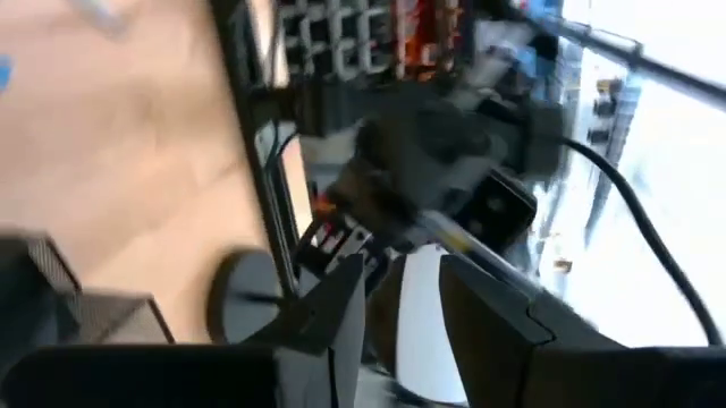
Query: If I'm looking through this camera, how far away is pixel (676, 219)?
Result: 3134 mm
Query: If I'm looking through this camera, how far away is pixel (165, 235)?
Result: 399 mm
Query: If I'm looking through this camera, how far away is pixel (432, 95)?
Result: 175 mm
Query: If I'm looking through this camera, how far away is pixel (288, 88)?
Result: 511 mm
